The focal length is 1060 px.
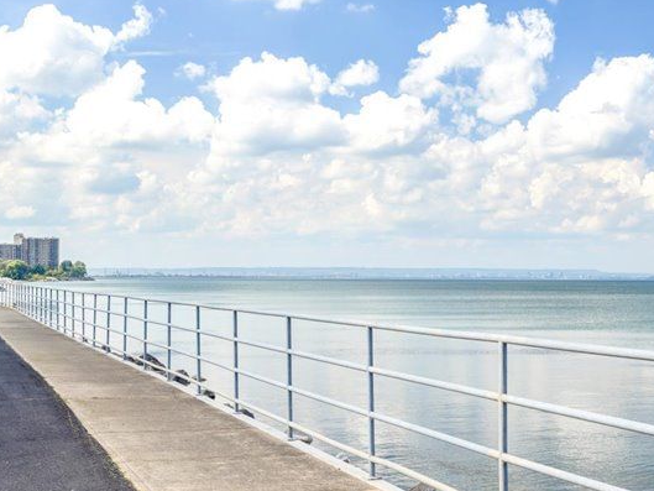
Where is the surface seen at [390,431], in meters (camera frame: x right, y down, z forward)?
(1.15, 3.40, 19.19)

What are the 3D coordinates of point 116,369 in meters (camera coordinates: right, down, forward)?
(-3.64, 2.15, 18.41)

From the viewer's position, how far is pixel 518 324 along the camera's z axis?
7417cm

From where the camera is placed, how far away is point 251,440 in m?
10.5

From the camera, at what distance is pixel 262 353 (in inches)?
1803

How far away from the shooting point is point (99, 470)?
29.4 feet

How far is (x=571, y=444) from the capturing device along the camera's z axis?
18.1m

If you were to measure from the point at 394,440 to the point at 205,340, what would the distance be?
1321 inches

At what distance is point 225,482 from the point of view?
8408 millimetres

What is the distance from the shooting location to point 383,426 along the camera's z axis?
65.1ft

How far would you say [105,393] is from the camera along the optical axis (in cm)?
1459

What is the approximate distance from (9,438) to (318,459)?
11.0 feet

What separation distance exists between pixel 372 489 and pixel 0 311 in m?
39.0

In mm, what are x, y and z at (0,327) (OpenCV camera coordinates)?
(-9672, 2447, 31700)

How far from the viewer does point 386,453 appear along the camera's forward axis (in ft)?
54.1

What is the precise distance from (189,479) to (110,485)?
0.63m
